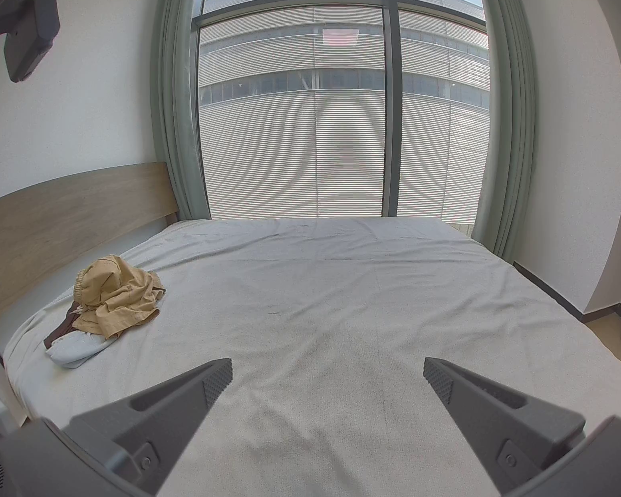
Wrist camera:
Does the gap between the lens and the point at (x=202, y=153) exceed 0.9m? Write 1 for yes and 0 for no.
1
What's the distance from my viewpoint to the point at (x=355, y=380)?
Approximately 0.31m.
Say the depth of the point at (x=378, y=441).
Approximately 0.21m.
